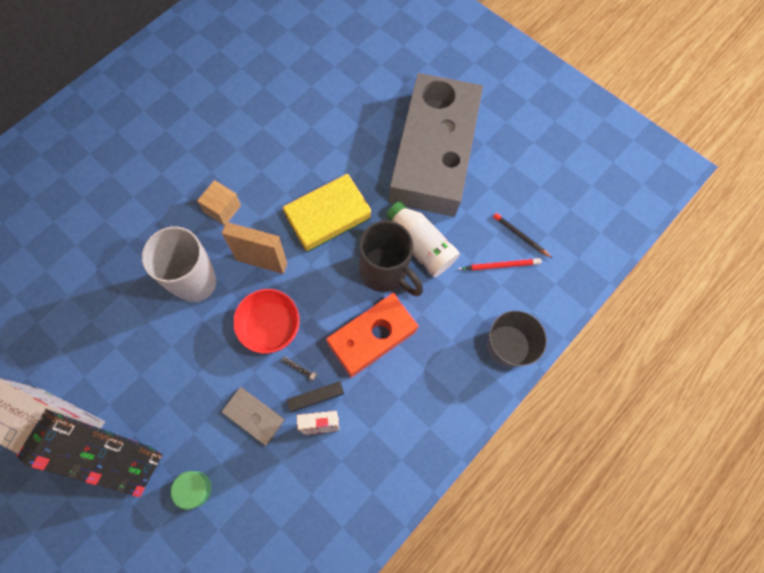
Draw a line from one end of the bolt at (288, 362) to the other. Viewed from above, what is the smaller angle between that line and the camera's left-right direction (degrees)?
30
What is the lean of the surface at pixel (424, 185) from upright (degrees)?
89
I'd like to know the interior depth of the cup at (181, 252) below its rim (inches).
4
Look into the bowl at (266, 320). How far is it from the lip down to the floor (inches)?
1
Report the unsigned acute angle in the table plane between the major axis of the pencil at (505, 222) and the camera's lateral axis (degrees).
41
